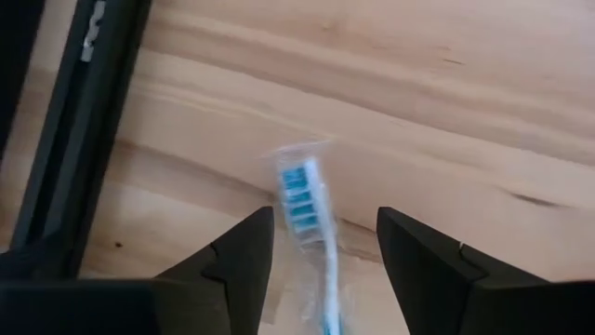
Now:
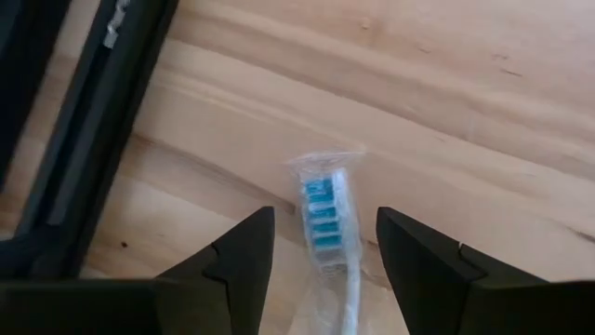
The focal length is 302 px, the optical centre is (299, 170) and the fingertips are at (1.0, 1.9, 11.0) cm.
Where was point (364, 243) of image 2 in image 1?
[338, 220]
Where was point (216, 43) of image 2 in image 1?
[188, 50]
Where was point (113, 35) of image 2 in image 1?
[89, 49]
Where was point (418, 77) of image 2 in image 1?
[373, 70]
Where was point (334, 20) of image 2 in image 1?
[296, 23]
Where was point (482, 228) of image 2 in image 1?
[437, 198]
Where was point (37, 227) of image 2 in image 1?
[33, 238]
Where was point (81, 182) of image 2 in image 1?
[72, 191]
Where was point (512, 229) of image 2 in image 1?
[462, 197]
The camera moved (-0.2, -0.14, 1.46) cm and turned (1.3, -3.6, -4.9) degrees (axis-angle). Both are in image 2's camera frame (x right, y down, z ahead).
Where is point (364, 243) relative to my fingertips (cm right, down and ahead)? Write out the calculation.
Match in image 1: (338, 220)
Lens distortion: small
With the camera's turn undone = (338, 220) rotated by (-1.3, 3.6, 4.9) degrees = (353, 232)
Parallax in x = 353 − 364 = -11 px
Pixels from centre = 353 − 299 = 54 px
Depth = (focal length × move right − pixels from centre × move ahead) ÷ parallax = (302 × (-0.2) − 54 × 1.46) ÷ (-11) = (-60.4 − 78.84) ÷ (-11) = -139.24 ÷ (-11) = 12.7 cm
Right of the camera = (x − centre x) × depth ÷ focal length = (364 − 299) × 12.7 ÷ 302 = 2.7 cm
Down from the camera = (y − centre y) × depth ÷ focal length = (243 − 170) × 12.7 ÷ 302 = 3.1 cm
Offset = (right, down, depth) − fingertips = (2.7, 3.1, 12.7) − (1.0, 1.9, 11.0) = (1.7, 1.2, 1.7) cm
Between the fingers? maybe
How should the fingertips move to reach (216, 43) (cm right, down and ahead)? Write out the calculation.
Match in image 1: (188, 50)
Lens distortion: small
With the camera's turn undone = (188, 50) rotated by (-1.3, 3.6, 4.9) degrees = (220, 52)
Parallax in y = 52 − 43 = 9 px, too small to triangulate
Estimated depth ≈ 13.4 cm
Right of the camera = (x − centre x) × depth ÷ focal length = (216 − 299) × 13.4 ÷ 302 = -3.7 cm
Down from the camera = (y − centre y) × depth ÷ focal length = (43 − 170) × 13.4 ÷ 302 = -5.6 cm
Offset = (right, down, depth) − fingertips = (-3.7, -5.6, 13.4) − (1.0, 1.9, 11.0) = (-4.7, -7.5, 2.4) cm
Between the fingers? no
